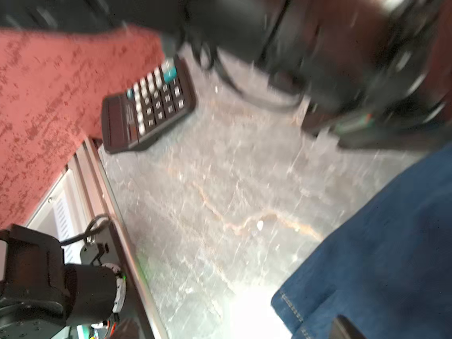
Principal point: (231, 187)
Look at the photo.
Q1. Please provide the camera-relative position of the calculator as an (x, y, z) triple in mm, using the convention x right, y down, z forward.
A1. [-137, -95, 403]

